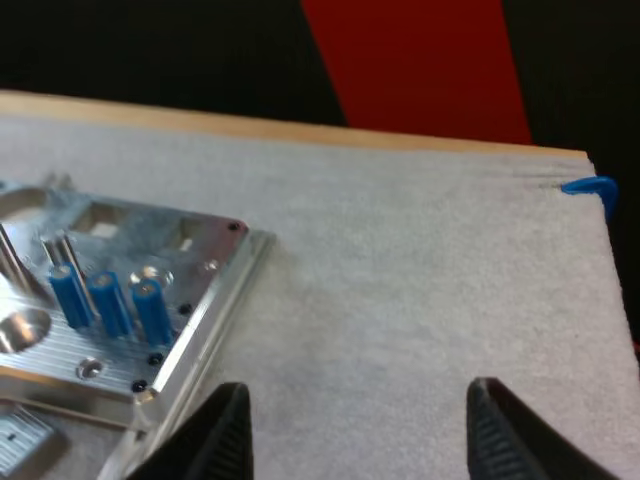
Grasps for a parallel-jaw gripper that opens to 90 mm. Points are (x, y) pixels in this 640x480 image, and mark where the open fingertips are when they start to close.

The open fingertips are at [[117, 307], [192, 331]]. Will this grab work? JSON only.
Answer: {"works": false, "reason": "blocked"}

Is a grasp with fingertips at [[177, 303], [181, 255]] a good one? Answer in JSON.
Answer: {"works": false, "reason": "finger_hits_object"}

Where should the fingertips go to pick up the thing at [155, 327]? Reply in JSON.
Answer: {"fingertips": [[131, 344], [175, 296]]}

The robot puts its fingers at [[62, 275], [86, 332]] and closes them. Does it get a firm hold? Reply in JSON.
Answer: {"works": false, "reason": "blocked"}

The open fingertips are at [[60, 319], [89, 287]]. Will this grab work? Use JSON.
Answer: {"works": true}

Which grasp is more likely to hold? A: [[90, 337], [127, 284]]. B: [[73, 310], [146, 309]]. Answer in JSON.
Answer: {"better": "A", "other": "blocked"}

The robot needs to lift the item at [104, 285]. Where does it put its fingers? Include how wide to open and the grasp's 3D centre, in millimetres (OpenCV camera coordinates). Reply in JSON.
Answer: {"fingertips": [[96, 330], [131, 292]], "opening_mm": 38, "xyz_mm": [-146, 42, 419]}

